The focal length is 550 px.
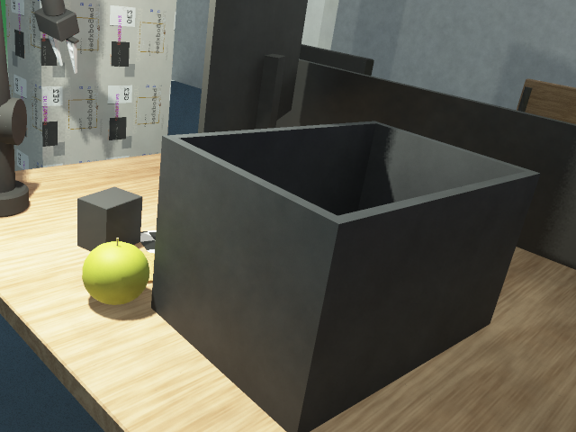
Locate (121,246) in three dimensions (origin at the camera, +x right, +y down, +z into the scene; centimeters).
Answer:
(-20.1, 3.6, 65.6)

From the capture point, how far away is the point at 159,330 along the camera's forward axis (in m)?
0.634

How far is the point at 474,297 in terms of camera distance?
2.267ft

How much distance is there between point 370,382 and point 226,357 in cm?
15.3

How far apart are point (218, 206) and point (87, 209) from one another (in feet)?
1.012

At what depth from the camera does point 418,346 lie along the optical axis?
62.6cm

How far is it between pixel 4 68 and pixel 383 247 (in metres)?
0.621

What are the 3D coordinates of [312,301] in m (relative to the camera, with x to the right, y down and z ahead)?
(0.021, 0.072, 0.465)

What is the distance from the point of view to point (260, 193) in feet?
1.613

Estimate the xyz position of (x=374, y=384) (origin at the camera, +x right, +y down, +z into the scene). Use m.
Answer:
(0.092, 0.179, 0.585)

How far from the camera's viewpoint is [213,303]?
573 millimetres

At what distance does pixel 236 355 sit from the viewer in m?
0.558

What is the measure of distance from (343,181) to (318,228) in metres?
0.396

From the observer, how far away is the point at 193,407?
528 millimetres

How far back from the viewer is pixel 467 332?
72.0 centimetres

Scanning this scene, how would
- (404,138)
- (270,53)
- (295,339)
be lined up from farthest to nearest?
(270,53), (404,138), (295,339)

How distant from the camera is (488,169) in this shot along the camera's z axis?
2.370 ft

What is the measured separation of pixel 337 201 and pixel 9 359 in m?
1.130

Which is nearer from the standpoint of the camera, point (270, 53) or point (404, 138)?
point (404, 138)

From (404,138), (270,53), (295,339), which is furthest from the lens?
(270,53)

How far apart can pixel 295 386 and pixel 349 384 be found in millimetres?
72
